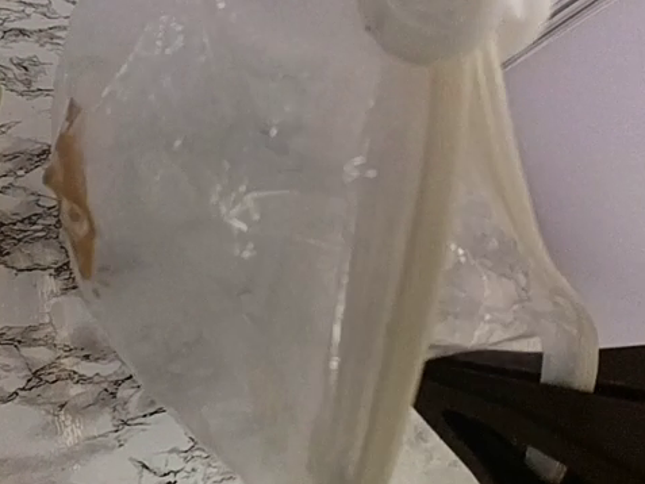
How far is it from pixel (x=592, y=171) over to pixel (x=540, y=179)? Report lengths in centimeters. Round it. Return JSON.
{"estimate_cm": 9}
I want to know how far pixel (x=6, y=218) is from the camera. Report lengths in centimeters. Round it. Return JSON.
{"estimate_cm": 25}
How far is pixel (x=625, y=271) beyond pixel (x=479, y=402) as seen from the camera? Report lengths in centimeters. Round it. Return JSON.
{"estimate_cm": 45}
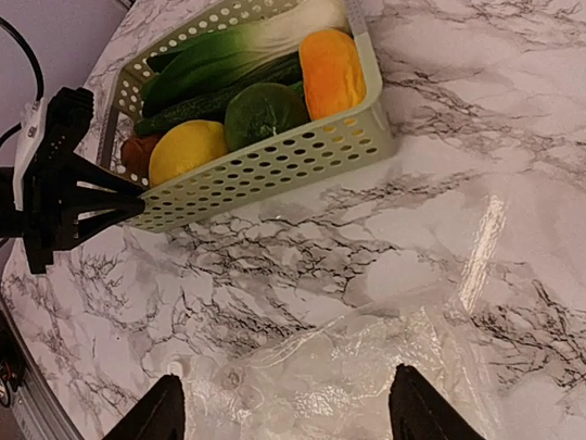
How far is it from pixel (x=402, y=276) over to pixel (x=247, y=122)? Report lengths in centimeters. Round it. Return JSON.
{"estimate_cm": 16}
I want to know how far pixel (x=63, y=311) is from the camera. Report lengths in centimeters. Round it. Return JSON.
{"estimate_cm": 46}
